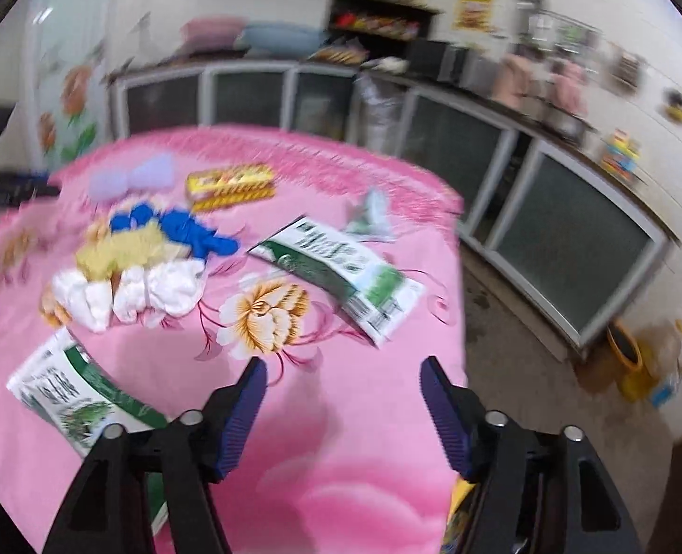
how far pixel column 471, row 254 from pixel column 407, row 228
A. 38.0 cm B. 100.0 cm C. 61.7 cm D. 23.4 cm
B

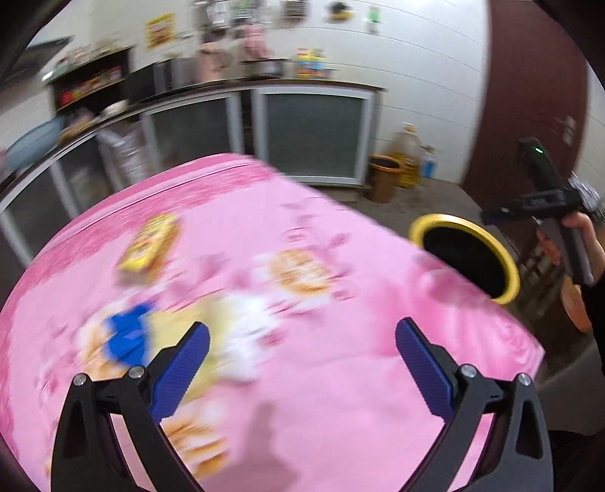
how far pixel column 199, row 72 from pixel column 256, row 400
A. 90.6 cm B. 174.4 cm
B

